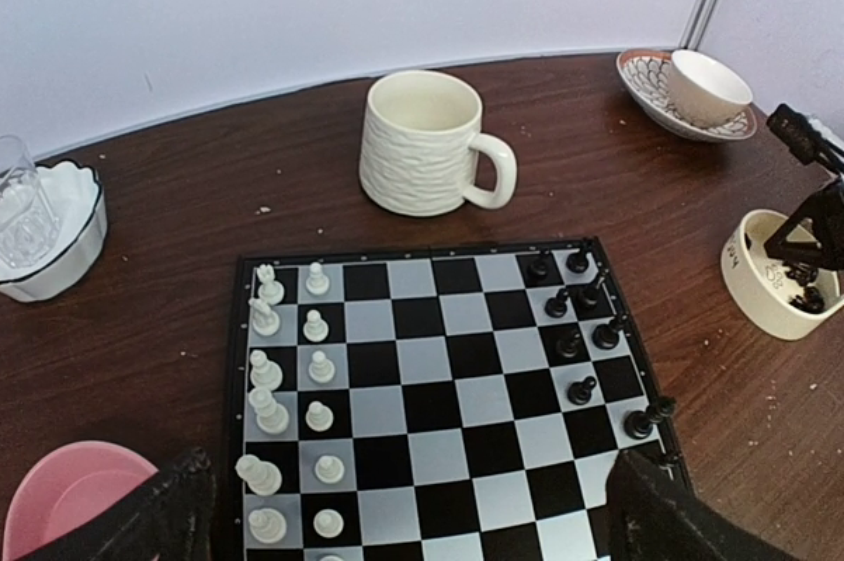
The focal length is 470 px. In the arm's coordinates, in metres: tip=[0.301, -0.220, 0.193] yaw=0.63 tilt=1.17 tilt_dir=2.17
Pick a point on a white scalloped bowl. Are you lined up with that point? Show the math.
White scalloped bowl: pixel (75, 190)
Spot straight below the gripper: (392, 547)
Error right in the image ≈ -0.295 m
Error up in the image ≈ 0.244 m
Image right, in the arm's axes = (cos(yaw), sin(yaw)) = (cos(0.63), sin(0.63)) = (0.808, 0.589)
Image up, in the arm's axes = (-sin(yaw), cos(yaw)) = (-0.589, 0.808)
Move = error right · image right + error up · image up = -0.295 · (0.808, 0.589) + 0.244 · (-0.589, 0.808) = (-0.382, 0.023) m
Goal = tip + move = (0.301, -0.220) + (-0.382, 0.023) = (-0.081, -0.197) m
Length of the move = √((-0.382)² + 0.023²) = 0.383 m
Lined up (within 0.02 m)? 0.383 ≥ 0.02, so no
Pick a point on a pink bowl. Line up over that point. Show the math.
Pink bowl: pixel (80, 477)
Spot straight below the gripper: (392, 547)
Error right in the image ≈ -0.195 m
Error up in the image ≈ 0.013 m
Image right, in the arm's axes = (cos(yaw), sin(yaw)) = (cos(0.63), sin(0.63)) = (0.808, 0.589)
Image up, in the arm's axes = (-sin(yaw), cos(yaw)) = (-0.589, 0.808)
Move = error right · image right + error up · image up = -0.195 · (0.808, 0.589) + 0.013 · (-0.589, 0.808) = (-0.165, -0.104) m
Goal = tip + move = (0.301, -0.220) + (-0.165, -0.104) = (0.136, -0.324) m
Length of the move = √((-0.165)² + (-0.104)²) = 0.195 m
Already lined up (within 0.02 m)? 0.195 ≥ 0.02, so no
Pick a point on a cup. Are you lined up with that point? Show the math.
Cup: pixel (424, 139)
Spot straight below the gripper: (392, 547)
Error right in the image ≈ 0.015 m
Error up in the image ≈ 0.253 m
Image right, in the arm's axes = (cos(yaw), sin(yaw)) = (cos(0.63), sin(0.63)) = (0.808, 0.589)
Image up, in the arm's axes = (-sin(yaw), cos(yaw)) = (-0.589, 0.808)
Move = error right · image right + error up · image up = 0.015 · (0.808, 0.589) + 0.253 · (-0.589, 0.808) = (-0.137, 0.213) m
Goal = tip + move = (0.301, -0.220) + (-0.137, 0.213) = (0.164, -0.007) m
Length of the move = √((-0.137)² + 0.213²) = 0.253 m
Lined up (within 0.02 m)? 0.253 ≥ 0.02, so no
